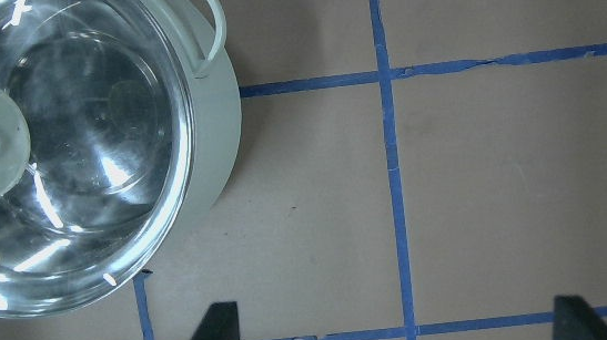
<question>Exercise: find the lateral displacement from the fingertips to the pot located at x=119, y=102.</question>
<answer>left by 20.3 centimetres</answer>
<question>need the TCP aimed at the pot located at x=119, y=102, camera frame up or down?</question>
<answer>up</answer>
<question>What's the approach-axis offset to the pot located at x=119, y=102 from the fingertips?</question>
<answer>26.4 centimetres</answer>
